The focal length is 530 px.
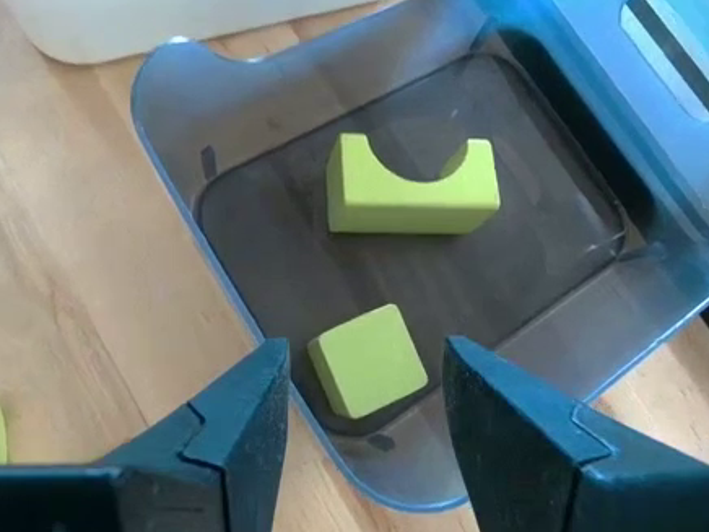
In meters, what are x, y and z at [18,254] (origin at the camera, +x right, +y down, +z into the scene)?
(-0.123, -0.004, 0.185)

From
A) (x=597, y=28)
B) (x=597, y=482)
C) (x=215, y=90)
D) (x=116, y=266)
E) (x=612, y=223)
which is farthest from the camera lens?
(x=612, y=223)

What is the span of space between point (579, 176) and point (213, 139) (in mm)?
171

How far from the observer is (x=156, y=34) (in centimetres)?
20.8

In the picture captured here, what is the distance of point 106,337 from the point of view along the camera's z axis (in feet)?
0.611

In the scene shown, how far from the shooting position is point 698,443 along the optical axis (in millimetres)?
238

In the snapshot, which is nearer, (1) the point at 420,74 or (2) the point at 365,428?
(2) the point at 365,428

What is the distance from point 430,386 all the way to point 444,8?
0.151 m

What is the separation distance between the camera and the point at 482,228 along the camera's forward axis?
237 millimetres

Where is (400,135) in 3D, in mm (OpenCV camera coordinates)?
(20, -58, 240)

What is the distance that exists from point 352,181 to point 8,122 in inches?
5.31

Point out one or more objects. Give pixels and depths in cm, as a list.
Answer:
- cube [366,361]: 17.8 cm

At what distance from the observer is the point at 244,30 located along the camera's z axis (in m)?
0.233

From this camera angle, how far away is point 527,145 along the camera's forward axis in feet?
0.838

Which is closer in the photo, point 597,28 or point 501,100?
point 597,28

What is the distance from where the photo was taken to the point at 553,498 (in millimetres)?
67

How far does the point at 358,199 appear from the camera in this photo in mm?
193

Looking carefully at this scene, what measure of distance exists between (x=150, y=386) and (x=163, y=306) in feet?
0.096
